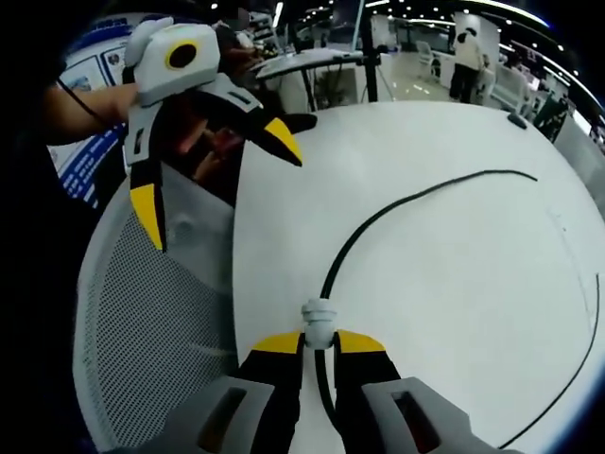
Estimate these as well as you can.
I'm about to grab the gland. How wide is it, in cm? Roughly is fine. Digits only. 2
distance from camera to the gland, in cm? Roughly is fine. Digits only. 11
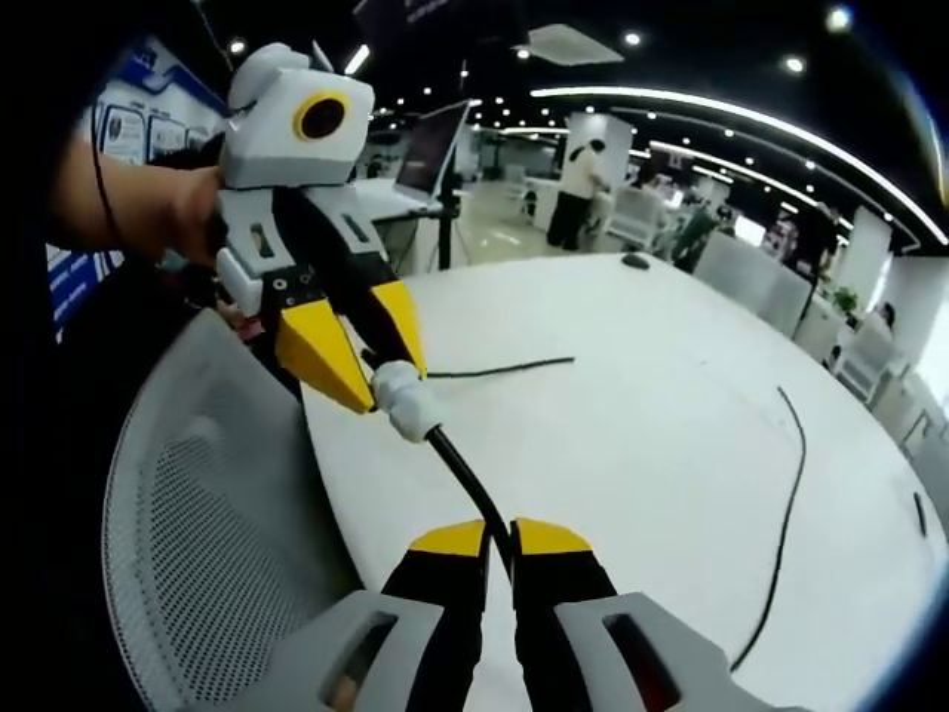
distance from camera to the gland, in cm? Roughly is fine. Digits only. 11
